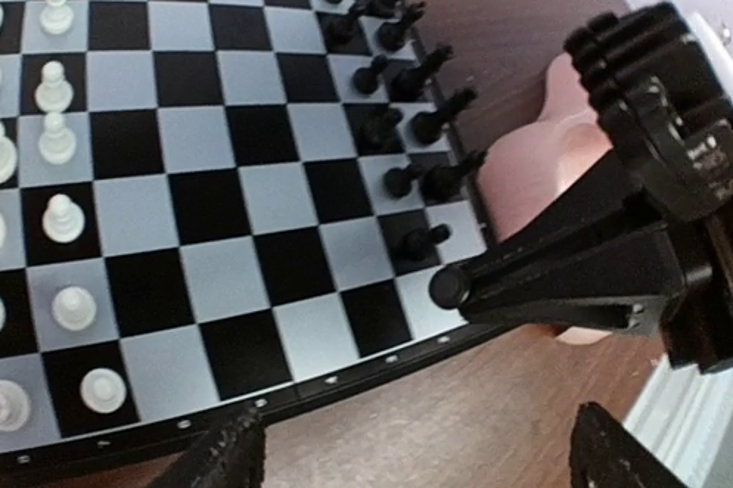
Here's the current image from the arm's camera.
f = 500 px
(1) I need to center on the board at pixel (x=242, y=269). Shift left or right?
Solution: left
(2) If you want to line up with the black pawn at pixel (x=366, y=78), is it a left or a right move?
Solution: left
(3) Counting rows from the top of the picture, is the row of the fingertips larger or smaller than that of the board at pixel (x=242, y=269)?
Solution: larger
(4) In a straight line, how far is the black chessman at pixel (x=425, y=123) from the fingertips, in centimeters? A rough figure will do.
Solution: 20 centimeters
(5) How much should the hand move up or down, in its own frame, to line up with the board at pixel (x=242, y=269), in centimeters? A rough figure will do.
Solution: 3 centimeters down
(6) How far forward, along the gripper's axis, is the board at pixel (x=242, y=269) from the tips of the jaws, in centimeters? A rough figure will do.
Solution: 10 centimeters
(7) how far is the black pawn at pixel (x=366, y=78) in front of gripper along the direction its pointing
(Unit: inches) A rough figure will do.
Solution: 8 inches
